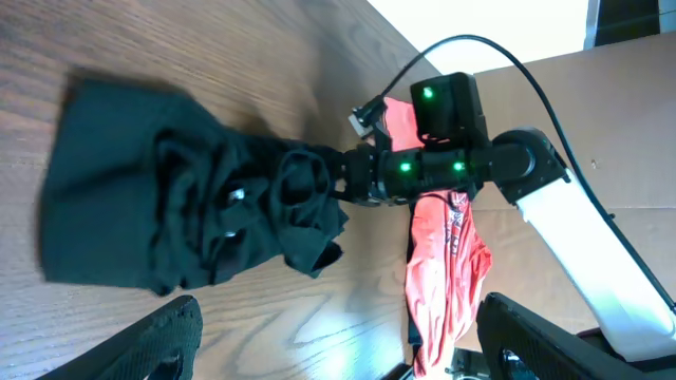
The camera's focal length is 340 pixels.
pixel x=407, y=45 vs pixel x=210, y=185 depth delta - 19.5 inches
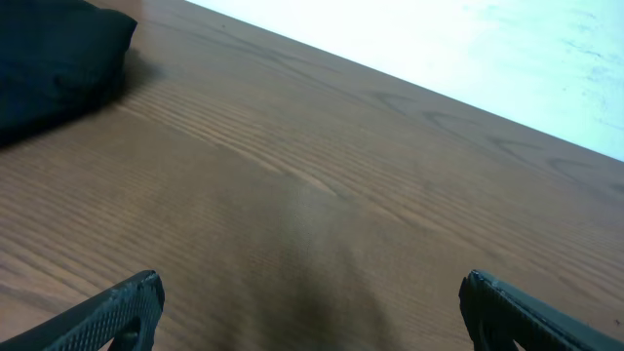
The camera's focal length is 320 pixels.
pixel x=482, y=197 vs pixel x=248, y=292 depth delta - 5.9 inches
